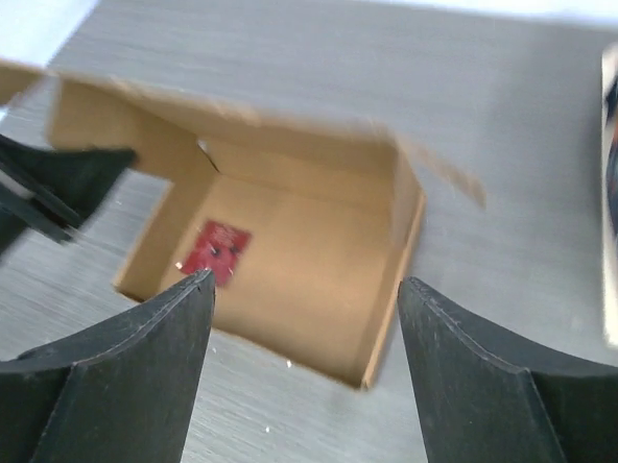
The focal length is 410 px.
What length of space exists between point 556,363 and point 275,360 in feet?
1.147

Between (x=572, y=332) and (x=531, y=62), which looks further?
(x=531, y=62)

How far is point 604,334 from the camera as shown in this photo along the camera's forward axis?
0.346 m

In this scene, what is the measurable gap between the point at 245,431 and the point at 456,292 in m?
0.236

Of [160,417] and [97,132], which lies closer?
[160,417]

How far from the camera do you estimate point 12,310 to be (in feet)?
1.584

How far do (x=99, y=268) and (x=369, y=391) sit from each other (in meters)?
0.338

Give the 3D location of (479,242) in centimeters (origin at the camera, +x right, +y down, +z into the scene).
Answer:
(16.9, 1.1, 40.2)

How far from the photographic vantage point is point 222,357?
408mm

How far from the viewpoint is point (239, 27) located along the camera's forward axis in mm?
610

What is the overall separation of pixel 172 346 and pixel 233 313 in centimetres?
32.7

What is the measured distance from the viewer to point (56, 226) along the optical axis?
302 millimetres

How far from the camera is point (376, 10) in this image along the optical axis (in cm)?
56.6

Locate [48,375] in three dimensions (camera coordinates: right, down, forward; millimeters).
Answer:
(-36, 20, 56)

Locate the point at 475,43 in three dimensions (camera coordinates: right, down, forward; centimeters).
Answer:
(20.9, -23.6, 50.7)

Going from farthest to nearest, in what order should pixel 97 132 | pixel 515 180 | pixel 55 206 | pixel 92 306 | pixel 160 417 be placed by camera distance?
pixel 92 306
pixel 515 180
pixel 97 132
pixel 55 206
pixel 160 417

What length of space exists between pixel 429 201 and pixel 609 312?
0.187 metres

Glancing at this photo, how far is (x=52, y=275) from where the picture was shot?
49.1cm

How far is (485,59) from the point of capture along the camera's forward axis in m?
0.493

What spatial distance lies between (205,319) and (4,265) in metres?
0.514

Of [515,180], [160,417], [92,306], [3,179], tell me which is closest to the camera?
[160,417]

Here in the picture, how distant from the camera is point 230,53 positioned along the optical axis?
0.590 m
